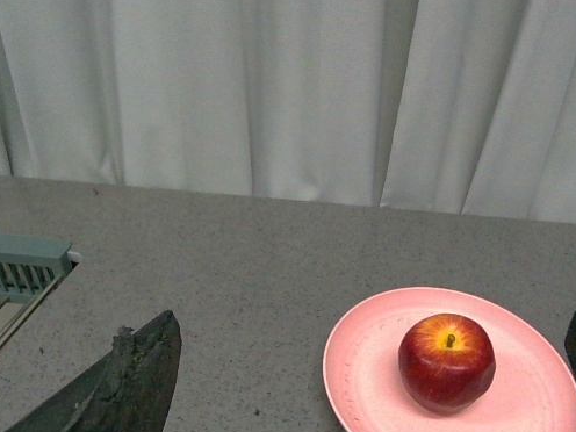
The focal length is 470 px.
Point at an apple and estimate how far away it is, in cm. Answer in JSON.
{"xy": [445, 360], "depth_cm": 37.1}
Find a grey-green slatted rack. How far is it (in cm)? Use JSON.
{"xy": [7, 275], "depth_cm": 61.0}
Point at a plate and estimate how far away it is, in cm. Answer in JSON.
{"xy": [512, 422], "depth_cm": 40.1}
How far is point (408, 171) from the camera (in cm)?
68.6
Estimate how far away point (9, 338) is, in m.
0.472
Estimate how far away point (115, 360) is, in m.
0.080
